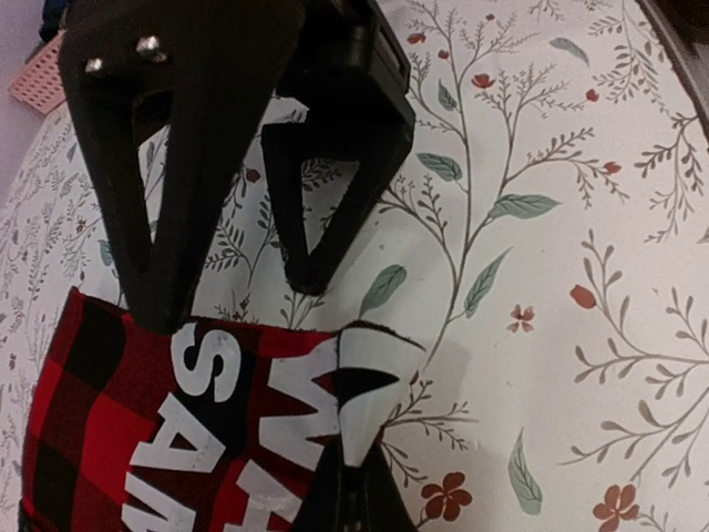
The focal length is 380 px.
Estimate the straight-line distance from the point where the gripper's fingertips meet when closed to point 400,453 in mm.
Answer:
38

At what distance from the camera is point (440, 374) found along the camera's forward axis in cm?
13.0

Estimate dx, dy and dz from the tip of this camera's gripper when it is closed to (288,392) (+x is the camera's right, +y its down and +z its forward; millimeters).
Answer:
(-21, -7, 27)

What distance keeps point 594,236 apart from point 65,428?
0.797ft

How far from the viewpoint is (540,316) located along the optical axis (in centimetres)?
12.5

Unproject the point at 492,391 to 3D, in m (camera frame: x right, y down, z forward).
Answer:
(0.050, 0.046, 0.121)

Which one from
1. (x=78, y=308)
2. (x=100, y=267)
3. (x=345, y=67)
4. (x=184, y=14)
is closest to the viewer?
(x=184, y=14)

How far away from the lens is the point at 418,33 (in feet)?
0.653

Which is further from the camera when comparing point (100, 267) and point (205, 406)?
point (100, 267)

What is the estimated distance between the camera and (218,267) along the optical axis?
0.592 ft

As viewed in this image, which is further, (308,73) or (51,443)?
(51,443)

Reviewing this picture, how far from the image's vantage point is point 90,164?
0.075 m

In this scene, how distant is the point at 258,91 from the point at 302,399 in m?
0.094

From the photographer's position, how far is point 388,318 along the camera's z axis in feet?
0.471

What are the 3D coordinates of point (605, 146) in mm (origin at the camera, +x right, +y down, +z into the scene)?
(113, -51, 137)

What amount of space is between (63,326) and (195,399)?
3.86 inches

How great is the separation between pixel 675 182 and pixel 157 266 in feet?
0.629

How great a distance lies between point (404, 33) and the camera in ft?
0.664

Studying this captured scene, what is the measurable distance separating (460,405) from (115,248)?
11.8cm

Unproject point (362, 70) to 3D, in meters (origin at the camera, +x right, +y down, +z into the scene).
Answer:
(0.003, -0.054, 0.097)

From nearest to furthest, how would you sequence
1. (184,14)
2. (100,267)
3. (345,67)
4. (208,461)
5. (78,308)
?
1. (184,14)
2. (345,67)
3. (208,461)
4. (78,308)
5. (100,267)

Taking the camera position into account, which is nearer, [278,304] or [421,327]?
[421,327]

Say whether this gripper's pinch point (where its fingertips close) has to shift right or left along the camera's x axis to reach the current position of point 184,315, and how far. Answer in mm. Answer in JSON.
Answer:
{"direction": "left", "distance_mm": 38}

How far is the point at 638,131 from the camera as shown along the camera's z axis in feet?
0.438

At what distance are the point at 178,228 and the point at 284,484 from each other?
89mm

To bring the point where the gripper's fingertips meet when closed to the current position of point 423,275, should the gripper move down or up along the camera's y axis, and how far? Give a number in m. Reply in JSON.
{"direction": "up", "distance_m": 0.046}

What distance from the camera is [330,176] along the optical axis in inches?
7.00
